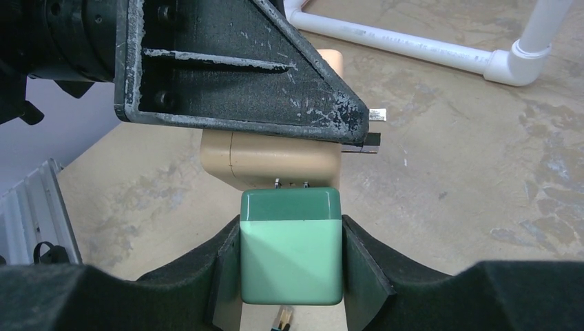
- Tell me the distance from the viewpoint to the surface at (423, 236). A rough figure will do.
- 29 cm
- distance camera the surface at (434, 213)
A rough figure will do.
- 30 cm
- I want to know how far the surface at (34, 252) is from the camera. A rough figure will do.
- 39 cm
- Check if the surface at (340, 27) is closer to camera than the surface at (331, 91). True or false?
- false
